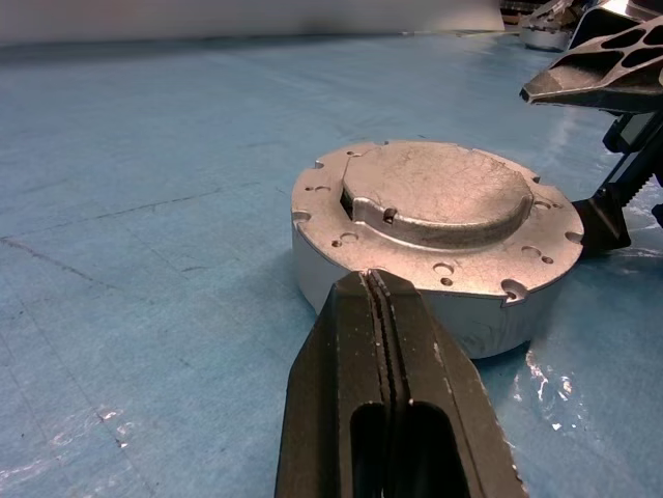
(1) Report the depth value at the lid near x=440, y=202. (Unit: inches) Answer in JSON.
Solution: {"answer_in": 5.1}
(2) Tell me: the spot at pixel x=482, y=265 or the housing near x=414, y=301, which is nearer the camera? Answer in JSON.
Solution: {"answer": "housing near x=414, y=301"}
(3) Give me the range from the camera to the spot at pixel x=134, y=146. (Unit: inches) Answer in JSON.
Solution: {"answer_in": 9.7}
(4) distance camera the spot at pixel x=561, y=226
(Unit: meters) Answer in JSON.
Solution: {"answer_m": 0.134}
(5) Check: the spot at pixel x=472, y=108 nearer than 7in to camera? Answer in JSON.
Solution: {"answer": false}
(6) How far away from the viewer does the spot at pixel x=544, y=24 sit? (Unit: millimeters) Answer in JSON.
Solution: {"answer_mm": 812}
